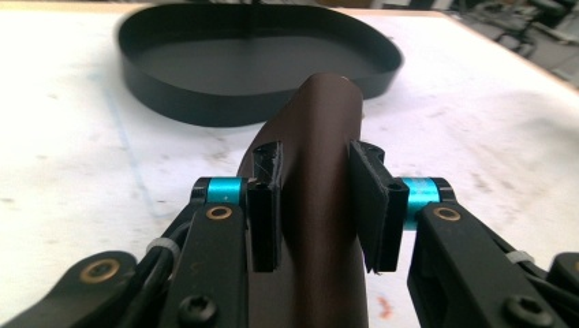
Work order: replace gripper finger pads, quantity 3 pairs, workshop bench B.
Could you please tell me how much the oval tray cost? Sorry, the photo can't show that.
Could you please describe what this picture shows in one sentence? A robotic gripper with black fingers and blue bands holds a dark brown, smooth, curved object over a marked white table, with a black oval tray behind it.
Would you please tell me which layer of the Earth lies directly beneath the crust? The mantle
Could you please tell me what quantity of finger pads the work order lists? 3 pairs
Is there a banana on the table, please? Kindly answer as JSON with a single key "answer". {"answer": "no"}
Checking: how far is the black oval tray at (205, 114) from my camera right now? approx. 21.4 cm
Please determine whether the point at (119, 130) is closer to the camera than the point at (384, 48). yes
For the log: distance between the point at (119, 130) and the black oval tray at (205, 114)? approx. 5.9 cm
